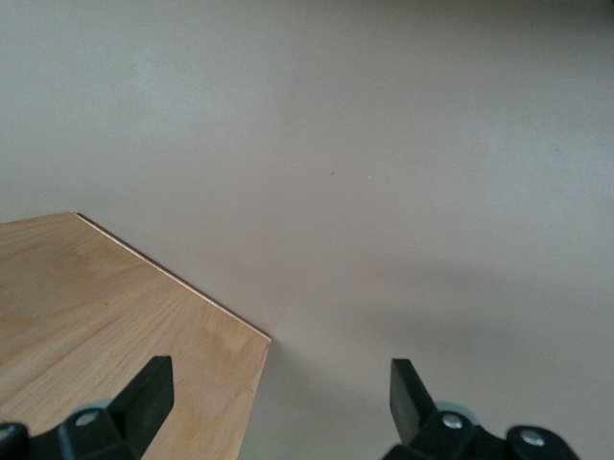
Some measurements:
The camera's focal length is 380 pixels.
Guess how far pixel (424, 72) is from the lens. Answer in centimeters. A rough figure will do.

51 centimeters, roughly.

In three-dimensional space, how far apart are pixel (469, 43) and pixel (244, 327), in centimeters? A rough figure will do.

~52 centimeters

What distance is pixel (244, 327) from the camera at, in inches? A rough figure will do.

I'd estimate 24 inches.

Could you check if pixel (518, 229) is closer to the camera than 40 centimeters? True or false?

False

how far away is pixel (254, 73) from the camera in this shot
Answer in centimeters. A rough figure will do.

Pixel (254, 73) sits about 53 centimeters away.

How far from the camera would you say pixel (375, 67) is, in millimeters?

Maybe 513 millimeters.

